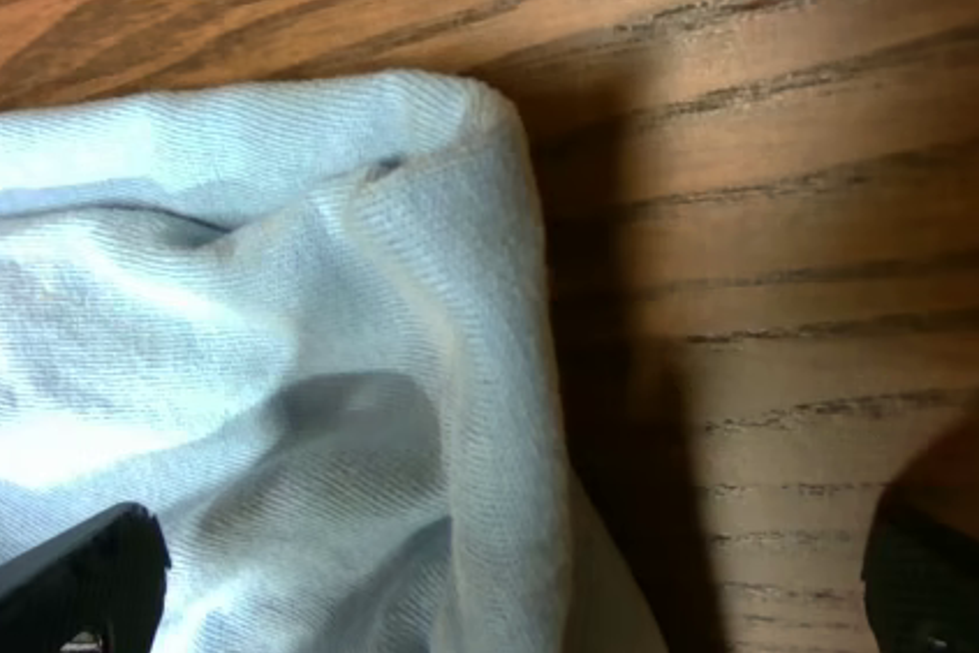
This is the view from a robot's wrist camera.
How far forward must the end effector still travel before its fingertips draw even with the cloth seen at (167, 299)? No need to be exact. About 0.03 m.
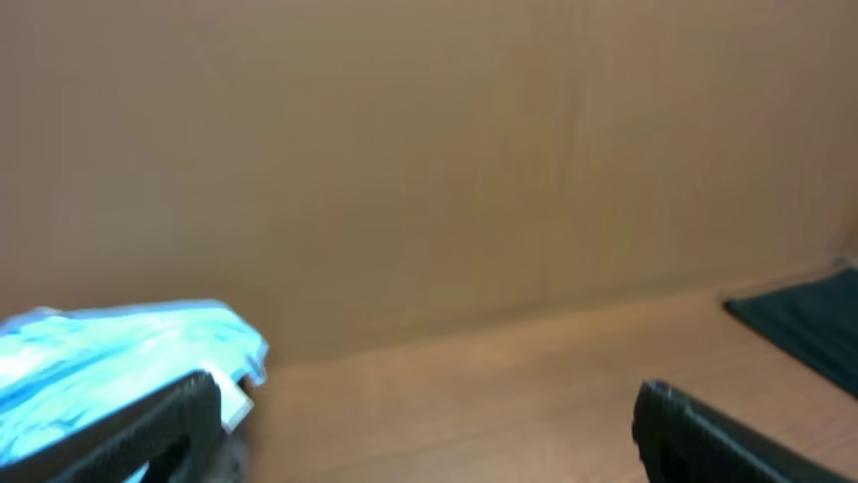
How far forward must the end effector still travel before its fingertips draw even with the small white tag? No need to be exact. About 0.18 m.
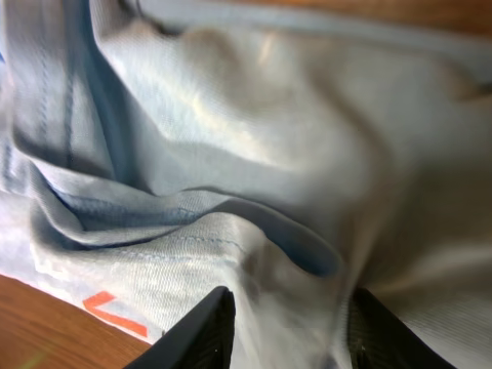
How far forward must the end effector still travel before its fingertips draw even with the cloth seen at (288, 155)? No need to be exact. About 0.05 m.
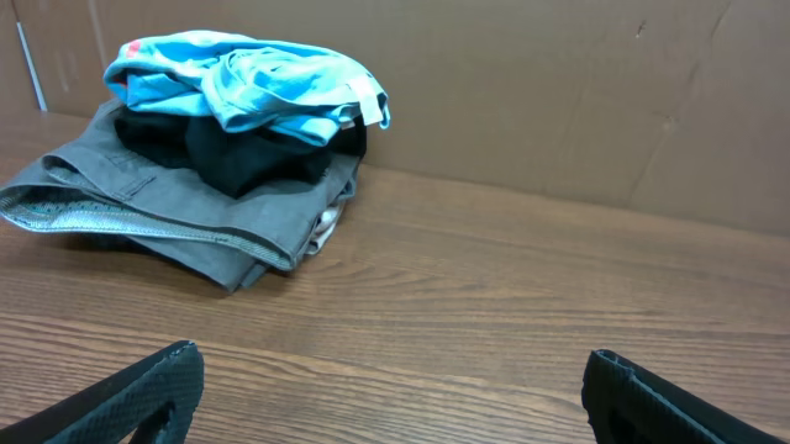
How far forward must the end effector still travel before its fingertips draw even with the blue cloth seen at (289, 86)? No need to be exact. About 0.28 m.
